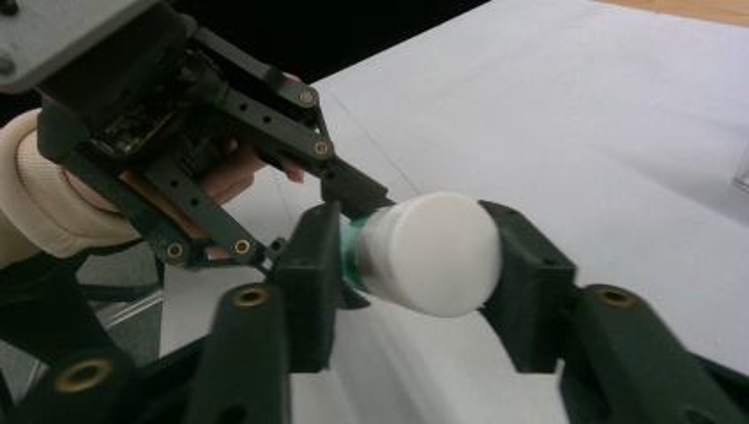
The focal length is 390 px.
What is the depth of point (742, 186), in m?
0.205
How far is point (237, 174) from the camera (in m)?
0.192
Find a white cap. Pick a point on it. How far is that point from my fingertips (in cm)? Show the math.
Where the fingertips would meet: at (404, 233), depth ≈ 11.2 cm
White cap: at (428, 242), depth ≈ 8.3 cm
Forward = object depth − fingertip depth = 8.3 − 11.2 = -2.9 cm
Right of the fingertips ≈ 0.3 cm
Down from the fingertips ≈ 0.0 cm
Total distance = √(forward² + right² + down²) = √((-2.9)² + 0.3² + 0.0²) = 2.9 cm
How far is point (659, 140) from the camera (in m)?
0.247
